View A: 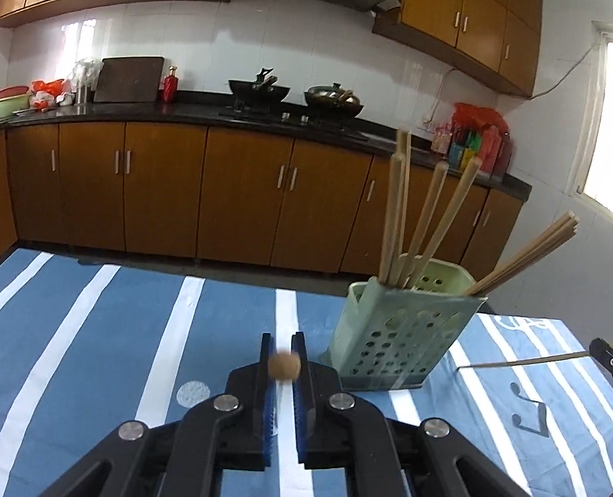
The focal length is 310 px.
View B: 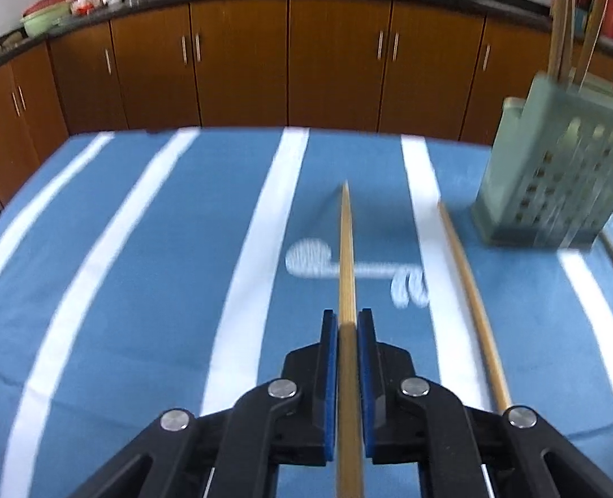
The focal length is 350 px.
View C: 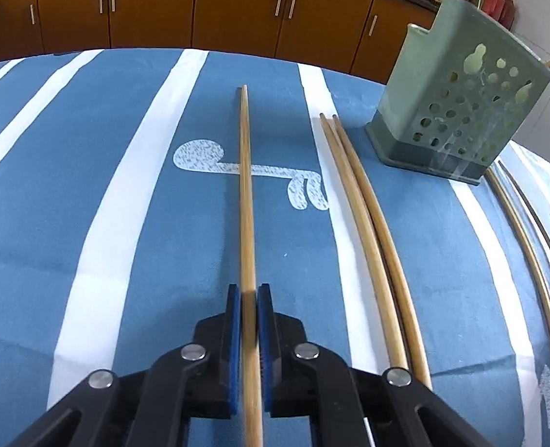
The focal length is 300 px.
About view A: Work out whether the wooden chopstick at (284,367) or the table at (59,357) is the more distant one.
The table.
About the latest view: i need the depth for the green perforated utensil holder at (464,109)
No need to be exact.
18 cm.
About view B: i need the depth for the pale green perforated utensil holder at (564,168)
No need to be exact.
19 cm.
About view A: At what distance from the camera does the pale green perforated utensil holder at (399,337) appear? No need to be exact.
28 cm.
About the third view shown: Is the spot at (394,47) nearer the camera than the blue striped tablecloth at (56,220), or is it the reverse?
The blue striped tablecloth at (56,220).
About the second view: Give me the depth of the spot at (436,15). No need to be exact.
103 cm.
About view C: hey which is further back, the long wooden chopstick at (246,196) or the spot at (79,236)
The long wooden chopstick at (246,196).
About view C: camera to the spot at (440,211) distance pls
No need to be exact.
21 cm.
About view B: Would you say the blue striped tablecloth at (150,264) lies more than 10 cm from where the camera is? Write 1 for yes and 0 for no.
1
